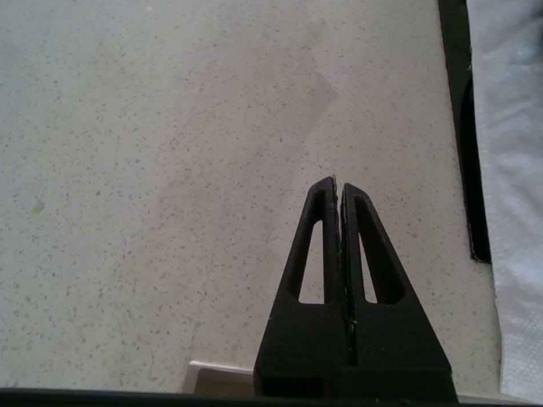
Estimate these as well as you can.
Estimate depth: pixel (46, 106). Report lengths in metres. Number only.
0.42

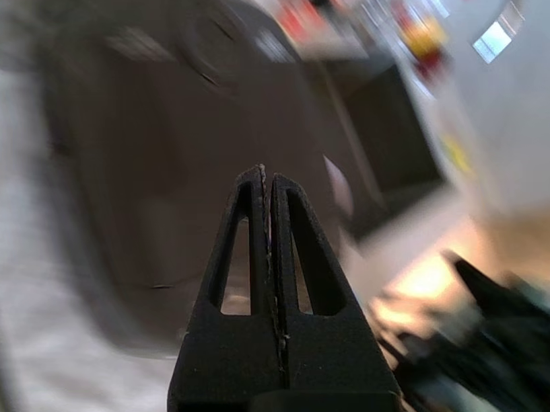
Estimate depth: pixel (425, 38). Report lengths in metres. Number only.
1.18

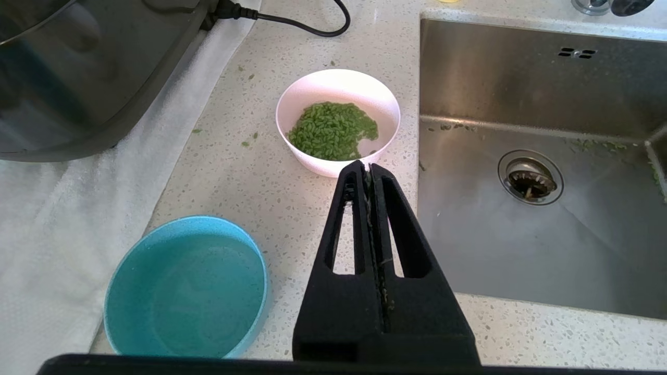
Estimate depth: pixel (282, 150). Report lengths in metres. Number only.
0.34

